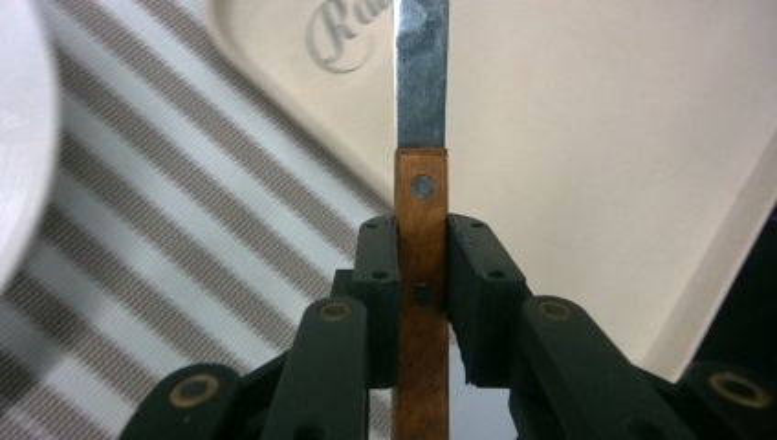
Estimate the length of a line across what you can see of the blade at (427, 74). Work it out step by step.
Physical span ≈ 1.1 cm
Edge pixels: (396, 74), (446, 74)
Apparent span = 446 - 396 = 50 px
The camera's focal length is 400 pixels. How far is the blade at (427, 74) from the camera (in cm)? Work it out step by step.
Depth = focal length × physical span / apparent span = 400 × 1.1 / 50 = 8.8 cm
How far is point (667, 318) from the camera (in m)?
0.194
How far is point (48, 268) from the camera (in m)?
0.144
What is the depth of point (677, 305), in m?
0.196
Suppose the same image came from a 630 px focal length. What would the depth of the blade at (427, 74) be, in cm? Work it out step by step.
Depth = focal length × physical span / apparent span = 630 × 1.1 / 50 = 13.9 cm
